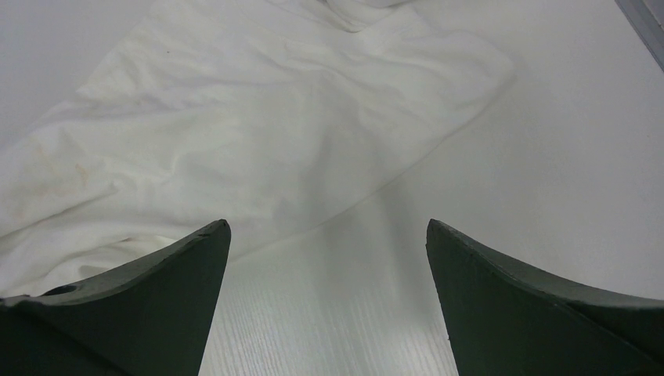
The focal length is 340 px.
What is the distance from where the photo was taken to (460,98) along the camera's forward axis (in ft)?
0.825

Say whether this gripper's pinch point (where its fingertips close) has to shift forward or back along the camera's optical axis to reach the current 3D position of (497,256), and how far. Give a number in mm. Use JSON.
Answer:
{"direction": "back", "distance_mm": 49}

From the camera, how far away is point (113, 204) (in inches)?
10.39

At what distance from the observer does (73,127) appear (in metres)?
0.285

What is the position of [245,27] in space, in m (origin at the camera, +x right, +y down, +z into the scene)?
(-0.073, -0.140, 0.289)

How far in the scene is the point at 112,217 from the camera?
0.261m

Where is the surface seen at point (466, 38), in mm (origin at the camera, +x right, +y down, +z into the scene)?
(106, -118, 262)

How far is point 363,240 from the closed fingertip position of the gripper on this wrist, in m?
0.091

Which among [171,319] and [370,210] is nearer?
[171,319]

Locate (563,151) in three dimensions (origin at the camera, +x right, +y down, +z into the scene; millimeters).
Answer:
(162, -26, 233)

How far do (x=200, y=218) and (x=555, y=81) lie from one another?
0.281 metres

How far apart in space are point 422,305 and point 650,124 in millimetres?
201

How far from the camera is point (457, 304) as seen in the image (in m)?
0.114

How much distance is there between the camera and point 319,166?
0.252 m

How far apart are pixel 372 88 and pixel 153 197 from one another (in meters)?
0.189

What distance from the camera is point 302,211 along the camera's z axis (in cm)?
24.5

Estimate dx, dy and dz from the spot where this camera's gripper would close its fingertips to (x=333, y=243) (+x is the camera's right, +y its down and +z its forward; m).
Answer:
(0.003, 0.021, 0.088)

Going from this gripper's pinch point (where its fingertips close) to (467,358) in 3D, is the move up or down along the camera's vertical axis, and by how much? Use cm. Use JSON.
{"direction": "down", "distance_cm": 3.7}

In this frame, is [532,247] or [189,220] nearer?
[532,247]

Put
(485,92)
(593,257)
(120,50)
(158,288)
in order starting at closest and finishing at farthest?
(158,288) < (593,257) < (485,92) < (120,50)

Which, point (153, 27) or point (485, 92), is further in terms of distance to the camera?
point (153, 27)

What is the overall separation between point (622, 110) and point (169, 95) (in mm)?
344

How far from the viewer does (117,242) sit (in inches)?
10.11

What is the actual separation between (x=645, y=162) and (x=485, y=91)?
114mm

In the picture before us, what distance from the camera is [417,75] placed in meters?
0.260

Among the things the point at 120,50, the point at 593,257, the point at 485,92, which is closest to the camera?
the point at 593,257

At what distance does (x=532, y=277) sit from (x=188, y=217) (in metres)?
0.232
